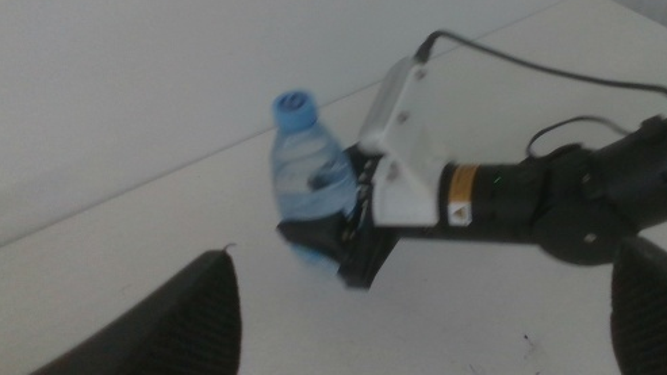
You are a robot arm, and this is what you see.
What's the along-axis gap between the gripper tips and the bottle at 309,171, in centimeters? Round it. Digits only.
30
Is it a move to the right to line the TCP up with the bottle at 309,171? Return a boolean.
False
